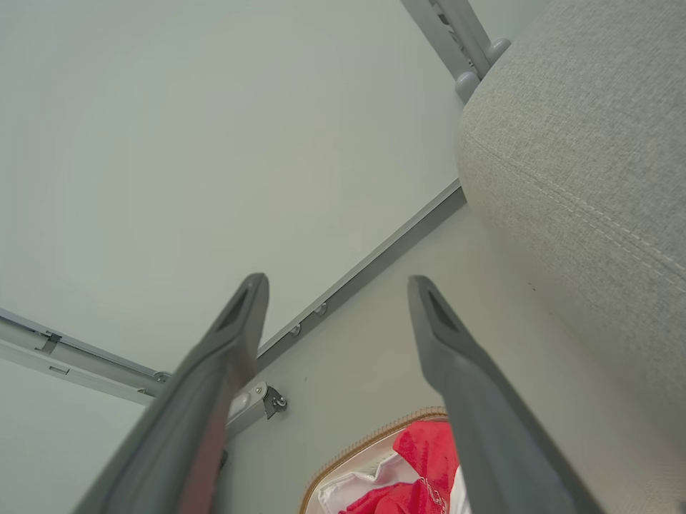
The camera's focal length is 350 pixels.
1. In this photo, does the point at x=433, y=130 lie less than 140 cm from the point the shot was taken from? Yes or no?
yes
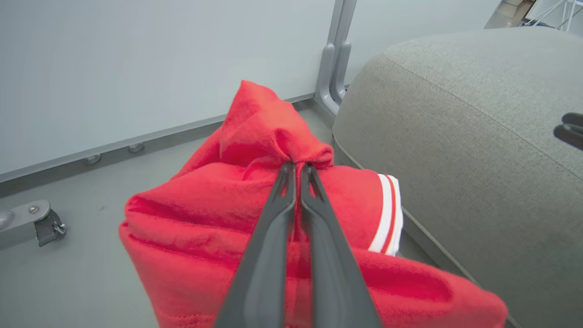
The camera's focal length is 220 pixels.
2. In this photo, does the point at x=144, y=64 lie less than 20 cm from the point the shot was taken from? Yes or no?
no
